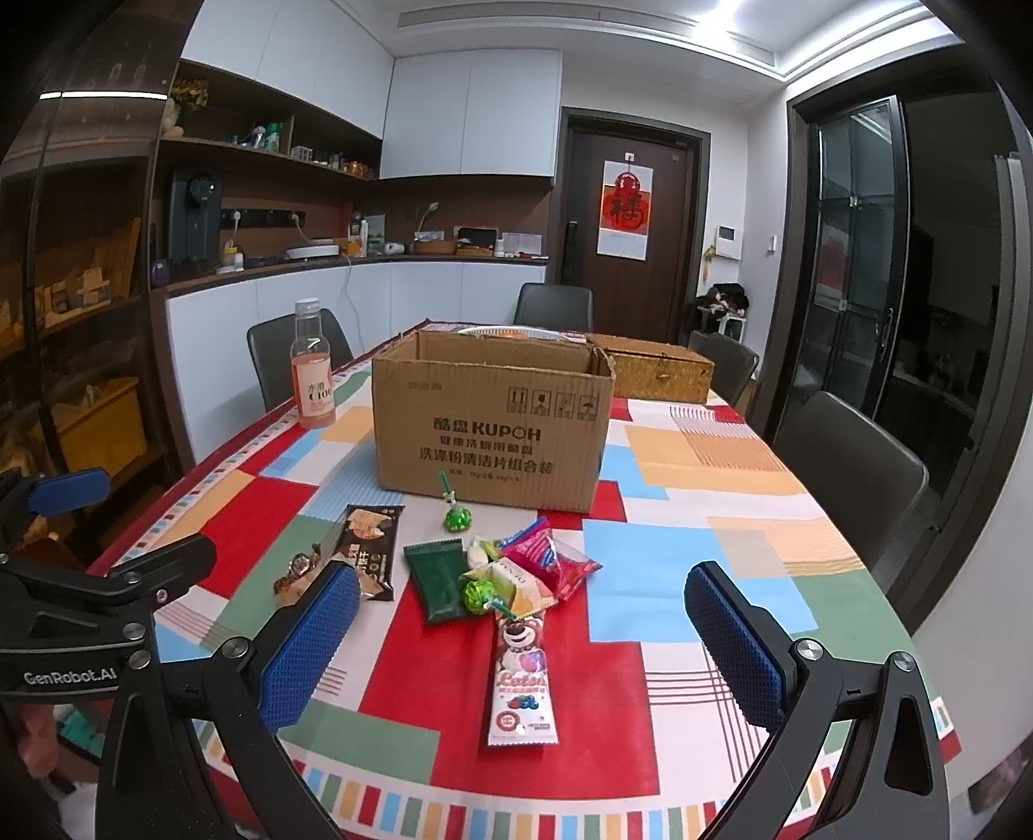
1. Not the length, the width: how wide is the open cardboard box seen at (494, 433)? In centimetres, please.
It's about 23.2 centimetres across.
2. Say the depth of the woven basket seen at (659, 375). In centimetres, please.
It's 75.8 centimetres away.
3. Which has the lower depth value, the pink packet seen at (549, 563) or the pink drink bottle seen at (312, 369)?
The pink packet is closer.
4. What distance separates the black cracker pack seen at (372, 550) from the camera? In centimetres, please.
Roughly 32.1 centimetres.
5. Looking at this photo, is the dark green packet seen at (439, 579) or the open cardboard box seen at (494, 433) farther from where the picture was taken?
The open cardboard box is deeper.
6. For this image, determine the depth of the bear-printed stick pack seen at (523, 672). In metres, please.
0.230 metres from the camera.
